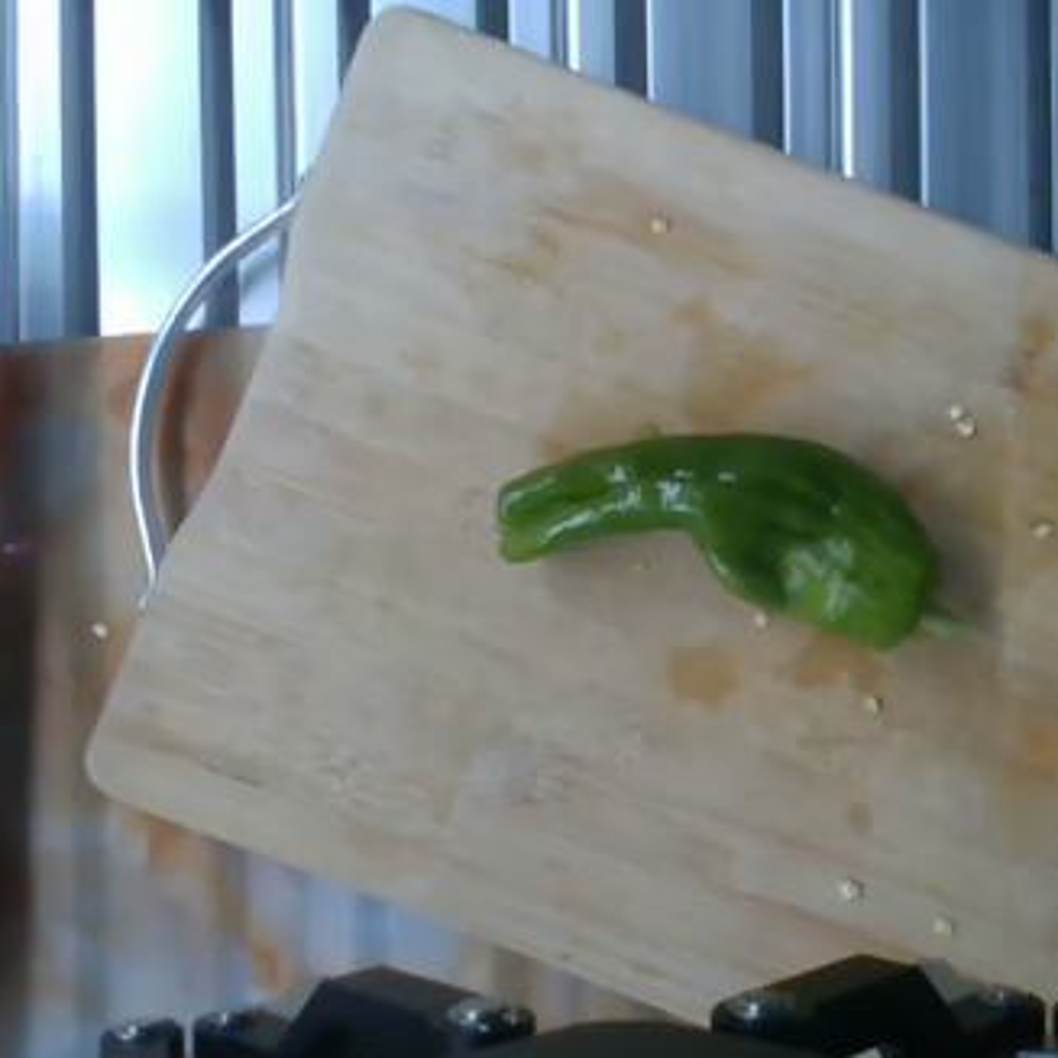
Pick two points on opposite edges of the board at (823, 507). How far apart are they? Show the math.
Physical span ≈ 23.4 cm
Edges: (635, 995), (936, 216)
Span in the image = √((936 − 635)² + (995 − 216)²) = 835 px
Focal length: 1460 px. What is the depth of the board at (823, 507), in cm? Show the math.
Distance = focal length × physical span / span in the image = 1460 × 23.4 / 835 = 40.9 cm
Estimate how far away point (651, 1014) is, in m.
0.42
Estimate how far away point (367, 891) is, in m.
0.41
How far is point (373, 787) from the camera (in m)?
0.41
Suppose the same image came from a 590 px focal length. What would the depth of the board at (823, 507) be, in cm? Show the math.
Distance = focal length × physical span / span in the image = 590 × 23.4 / 835 = 16.5 cm
